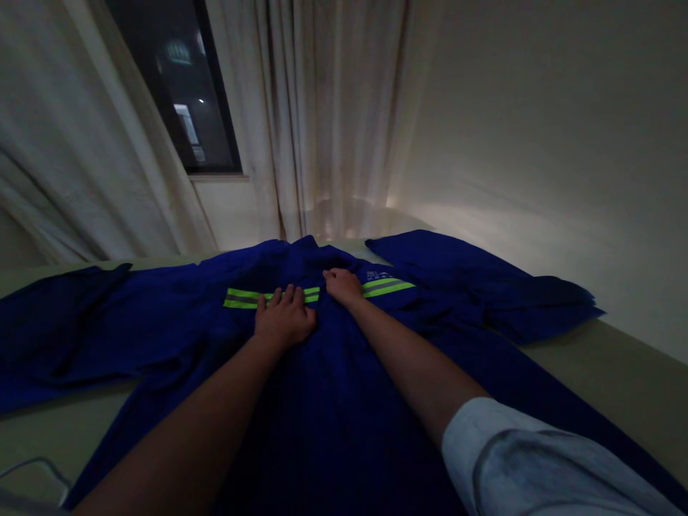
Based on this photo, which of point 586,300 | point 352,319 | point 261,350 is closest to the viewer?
point 261,350

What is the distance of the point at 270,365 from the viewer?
12.33 inches

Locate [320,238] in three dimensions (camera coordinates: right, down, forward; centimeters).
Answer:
(-17.6, -19.2, 167.3)

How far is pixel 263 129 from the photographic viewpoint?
3.299 ft

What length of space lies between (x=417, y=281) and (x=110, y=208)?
1.44 m

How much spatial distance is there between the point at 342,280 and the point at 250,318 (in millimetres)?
201

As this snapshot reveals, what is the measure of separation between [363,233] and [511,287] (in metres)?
1.21

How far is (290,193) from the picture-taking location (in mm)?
1255

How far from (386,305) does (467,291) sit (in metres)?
0.18

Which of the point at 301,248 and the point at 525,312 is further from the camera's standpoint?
the point at 301,248

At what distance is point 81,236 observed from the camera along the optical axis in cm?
106.9

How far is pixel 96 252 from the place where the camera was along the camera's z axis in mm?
1110

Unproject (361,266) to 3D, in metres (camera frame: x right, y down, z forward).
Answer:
(0.046, 0.030, 0.589)

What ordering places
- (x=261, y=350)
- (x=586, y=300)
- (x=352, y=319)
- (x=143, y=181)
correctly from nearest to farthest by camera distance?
(x=261, y=350)
(x=352, y=319)
(x=586, y=300)
(x=143, y=181)

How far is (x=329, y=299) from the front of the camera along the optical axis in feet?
1.57

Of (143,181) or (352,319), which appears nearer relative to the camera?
(352,319)

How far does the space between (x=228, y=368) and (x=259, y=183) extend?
1.16m

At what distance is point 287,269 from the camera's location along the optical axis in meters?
0.53

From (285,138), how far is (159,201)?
72.4cm

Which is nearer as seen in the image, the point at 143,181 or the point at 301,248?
the point at 301,248

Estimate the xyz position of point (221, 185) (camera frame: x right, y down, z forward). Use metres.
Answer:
(-0.715, -0.557, 1.269)

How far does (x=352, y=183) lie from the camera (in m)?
1.37

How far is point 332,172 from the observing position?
1.31 m
